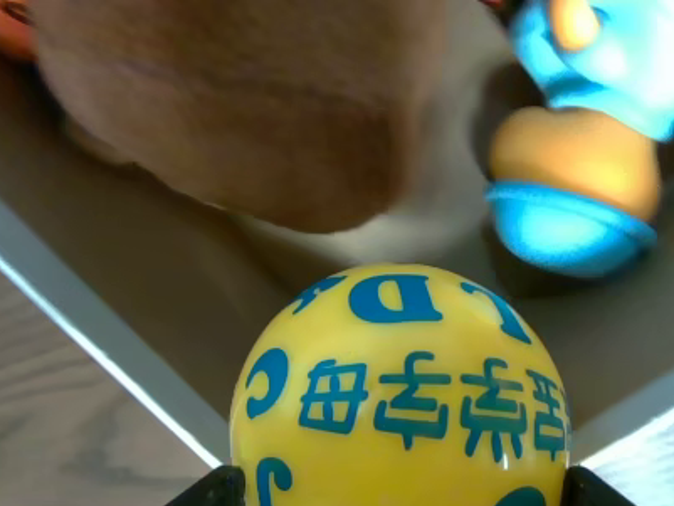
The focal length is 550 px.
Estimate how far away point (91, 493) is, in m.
0.259
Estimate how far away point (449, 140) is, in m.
0.193
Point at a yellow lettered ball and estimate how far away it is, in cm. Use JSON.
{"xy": [400, 426], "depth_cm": 8.1}
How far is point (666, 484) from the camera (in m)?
0.246
